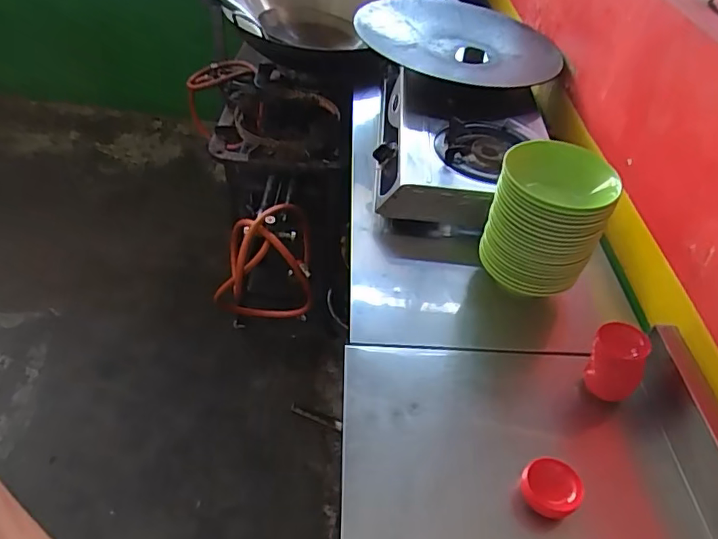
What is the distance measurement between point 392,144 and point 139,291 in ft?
4.41

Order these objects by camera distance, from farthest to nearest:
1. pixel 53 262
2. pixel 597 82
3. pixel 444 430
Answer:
pixel 53 262
pixel 597 82
pixel 444 430

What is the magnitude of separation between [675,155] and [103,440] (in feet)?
5.65

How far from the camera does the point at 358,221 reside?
1254mm

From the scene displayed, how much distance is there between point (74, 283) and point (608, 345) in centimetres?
192.3

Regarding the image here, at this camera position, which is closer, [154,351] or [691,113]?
[691,113]

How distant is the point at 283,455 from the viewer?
1.63 metres

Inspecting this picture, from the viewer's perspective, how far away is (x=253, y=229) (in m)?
1.31

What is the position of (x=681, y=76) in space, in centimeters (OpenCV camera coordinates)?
(52.9, -31.7, 85.4)

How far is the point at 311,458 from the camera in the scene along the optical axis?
1.60 m

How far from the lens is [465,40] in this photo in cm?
148.9

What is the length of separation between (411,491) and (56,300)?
1717 mm

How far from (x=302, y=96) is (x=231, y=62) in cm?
51.1

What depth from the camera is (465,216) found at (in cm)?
103.6

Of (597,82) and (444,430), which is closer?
(444,430)

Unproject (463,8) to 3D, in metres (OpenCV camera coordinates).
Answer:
(0.322, -0.802, 1.609)

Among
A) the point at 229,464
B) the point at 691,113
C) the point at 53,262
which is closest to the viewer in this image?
the point at 691,113

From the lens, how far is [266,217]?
1.29m

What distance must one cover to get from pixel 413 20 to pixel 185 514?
1.54 meters

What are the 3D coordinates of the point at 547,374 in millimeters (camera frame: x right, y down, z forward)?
(309, 172, 860)

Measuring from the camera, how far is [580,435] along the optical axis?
0.84 meters

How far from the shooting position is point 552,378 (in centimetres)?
86.0

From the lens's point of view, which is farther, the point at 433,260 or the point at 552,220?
the point at 433,260
